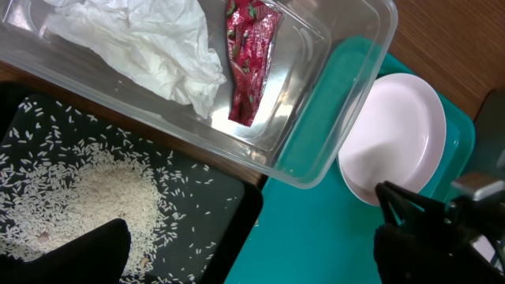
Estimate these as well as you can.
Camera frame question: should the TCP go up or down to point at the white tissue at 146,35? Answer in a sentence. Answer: Go up to aim at the white tissue at 146,35.
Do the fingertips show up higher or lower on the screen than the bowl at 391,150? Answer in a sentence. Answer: The fingertips are lower in the photo.
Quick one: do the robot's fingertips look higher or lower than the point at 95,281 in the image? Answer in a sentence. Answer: The robot's fingertips are higher in the image.
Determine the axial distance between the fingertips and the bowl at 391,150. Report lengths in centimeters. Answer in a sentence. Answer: I'd say 26.6 cm.
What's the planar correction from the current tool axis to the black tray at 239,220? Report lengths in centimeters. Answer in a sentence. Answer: Aligning the claw with the black tray at 239,220 in the gripper's own frame takes 1.7 cm to the left and 16.1 cm down.
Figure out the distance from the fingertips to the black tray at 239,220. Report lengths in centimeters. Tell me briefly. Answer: 24.2 cm, roughly.
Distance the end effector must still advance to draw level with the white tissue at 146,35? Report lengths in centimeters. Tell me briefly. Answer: About 18.0 cm along the axis.
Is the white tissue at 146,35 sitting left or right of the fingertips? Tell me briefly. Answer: Should be left.
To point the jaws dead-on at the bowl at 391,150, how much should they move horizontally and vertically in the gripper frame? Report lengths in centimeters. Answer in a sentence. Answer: The in-plane displacement from the gripper axis to the bowl at 391,150 amounts to 20.6 cm to the right and 10.5 cm down.
